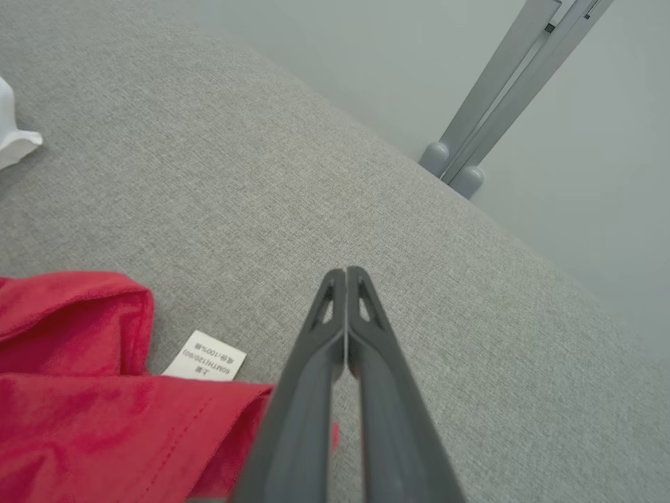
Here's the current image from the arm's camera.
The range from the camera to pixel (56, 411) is 0.107 m.
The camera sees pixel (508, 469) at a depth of 0.166 m.
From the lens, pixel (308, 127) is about 0.272 m away.
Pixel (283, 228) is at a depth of 0.203 m.
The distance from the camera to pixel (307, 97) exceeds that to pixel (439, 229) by 0.048 m.
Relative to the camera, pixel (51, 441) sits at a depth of 0.104 m.
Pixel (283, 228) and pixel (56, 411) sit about 0.131 m from each other.
